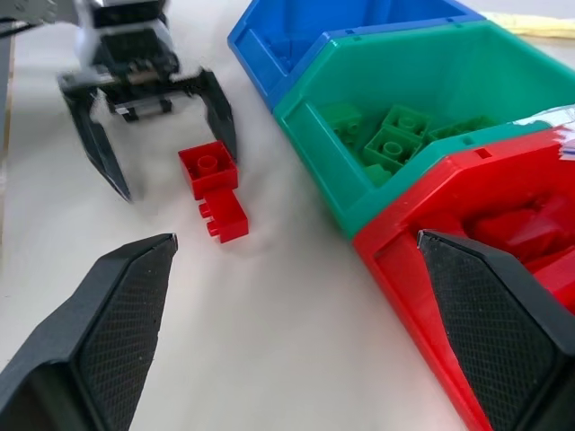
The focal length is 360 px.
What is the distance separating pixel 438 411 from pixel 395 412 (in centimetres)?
2.1

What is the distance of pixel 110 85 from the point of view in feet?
0.744

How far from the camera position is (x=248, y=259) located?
216 mm

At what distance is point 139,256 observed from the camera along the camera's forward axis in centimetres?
7.8

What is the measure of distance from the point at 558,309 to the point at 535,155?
14.3cm

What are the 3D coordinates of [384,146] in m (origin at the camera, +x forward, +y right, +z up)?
(0.246, 0.072, 0.047)

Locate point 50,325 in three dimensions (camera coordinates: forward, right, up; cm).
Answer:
(6.0, -4.0, -1.9)

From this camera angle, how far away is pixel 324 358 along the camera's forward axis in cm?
18.0

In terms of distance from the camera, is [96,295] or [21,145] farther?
[21,145]

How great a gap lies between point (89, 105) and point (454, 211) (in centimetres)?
22.4

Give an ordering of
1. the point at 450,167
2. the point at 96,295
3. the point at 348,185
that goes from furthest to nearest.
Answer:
the point at 348,185 → the point at 450,167 → the point at 96,295

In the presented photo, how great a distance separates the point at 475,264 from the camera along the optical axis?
76mm

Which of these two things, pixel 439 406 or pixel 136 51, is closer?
pixel 439 406

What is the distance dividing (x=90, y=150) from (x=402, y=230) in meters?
0.188

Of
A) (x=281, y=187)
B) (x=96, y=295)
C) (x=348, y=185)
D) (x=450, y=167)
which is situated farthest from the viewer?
(x=281, y=187)

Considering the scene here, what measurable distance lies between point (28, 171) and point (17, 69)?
0.135 meters

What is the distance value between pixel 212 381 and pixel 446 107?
26.7 cm

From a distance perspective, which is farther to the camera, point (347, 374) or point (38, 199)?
point (38, 199)

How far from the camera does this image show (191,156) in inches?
9.34

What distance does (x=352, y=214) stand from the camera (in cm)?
19.6

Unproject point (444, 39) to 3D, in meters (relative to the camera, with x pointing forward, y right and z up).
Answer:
(0.251, 0.116, 0.125)

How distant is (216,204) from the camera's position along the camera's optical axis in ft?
0.726

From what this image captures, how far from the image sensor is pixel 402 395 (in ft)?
0.559
